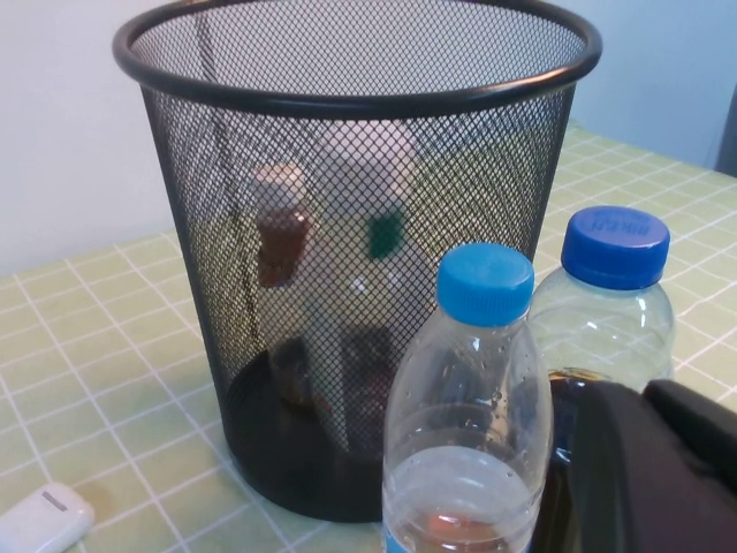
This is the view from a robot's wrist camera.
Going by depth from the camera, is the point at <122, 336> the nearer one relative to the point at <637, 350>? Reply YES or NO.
NO.
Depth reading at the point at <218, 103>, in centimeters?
About 26.5 cm.
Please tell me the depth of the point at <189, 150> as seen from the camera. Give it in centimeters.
About 30.9 cm.
